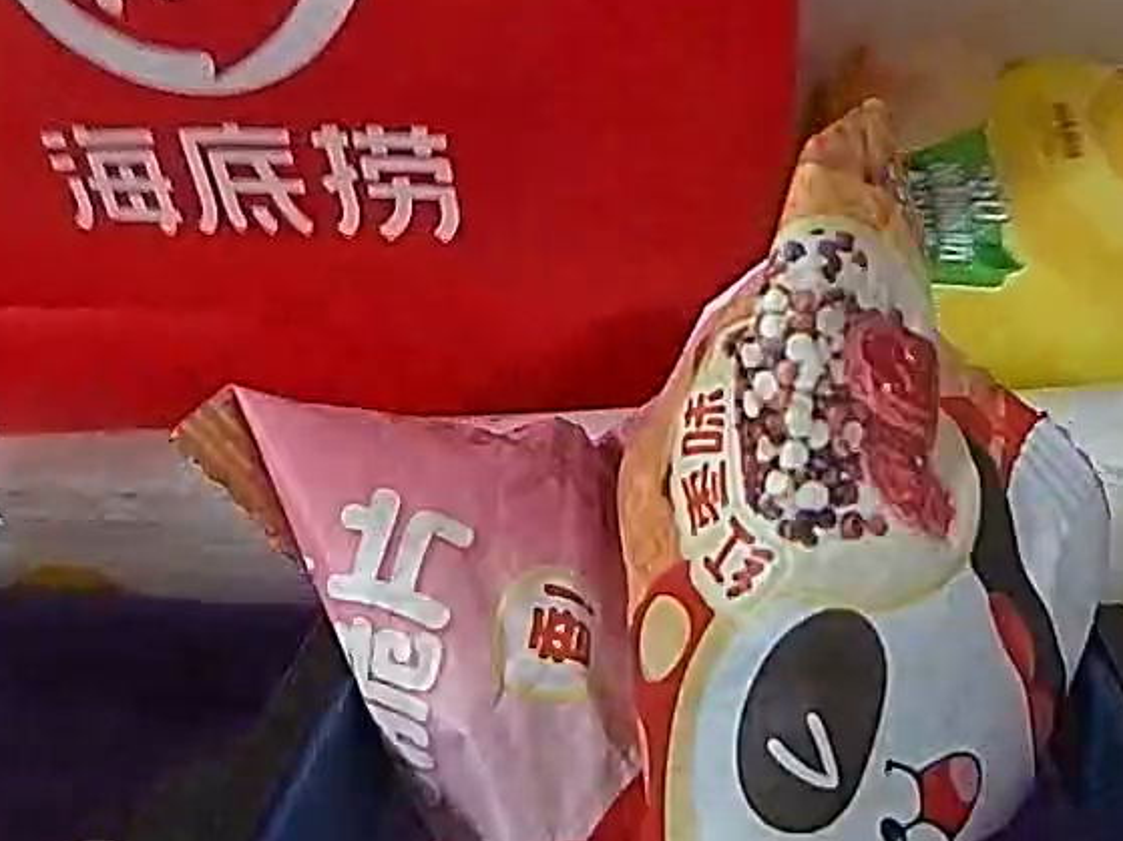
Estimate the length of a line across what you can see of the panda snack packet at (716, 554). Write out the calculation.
True size ≈ 5.9 cm
Opposite edges: (391, 748), (997, 387)
Size in pixels = √((997 − 391)² + (748 − 387)²) = 705 px
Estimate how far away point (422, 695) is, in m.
0.10
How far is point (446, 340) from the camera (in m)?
0.26
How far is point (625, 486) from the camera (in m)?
0.10
